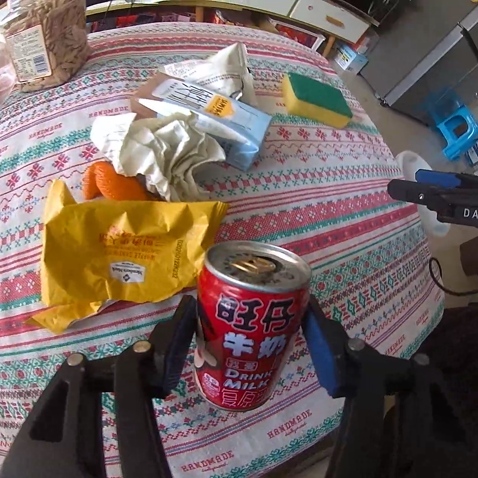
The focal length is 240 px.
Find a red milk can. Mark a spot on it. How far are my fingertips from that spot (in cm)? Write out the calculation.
Where the fingertips would meet: pixel (247, 302), depth: about 13.1 cm
Red milk can: pixel (250, 329), depth: about 8.5 cm
Forward = object depth - fingertip depth = 8.5 - 13.1 = -4.6 cm
Right of the fingertips: about 0.1 cm
Down from the fingertips: about -0.2 cm
Total distance = sqrt(forward^2 + right^2 + down^2) = sqrt((-4.6)^2 + 0.1^2 + (-0.2)^2) = 4.6 cm
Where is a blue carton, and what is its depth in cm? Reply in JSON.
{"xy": [211, 118], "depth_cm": 16.5}
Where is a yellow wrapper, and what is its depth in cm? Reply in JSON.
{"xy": [119, 256], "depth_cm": 12.8}
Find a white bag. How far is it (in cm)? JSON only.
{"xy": [219, 69], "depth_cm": 18.7}
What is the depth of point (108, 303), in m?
0.122
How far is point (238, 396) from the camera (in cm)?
9.7
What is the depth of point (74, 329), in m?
0.119
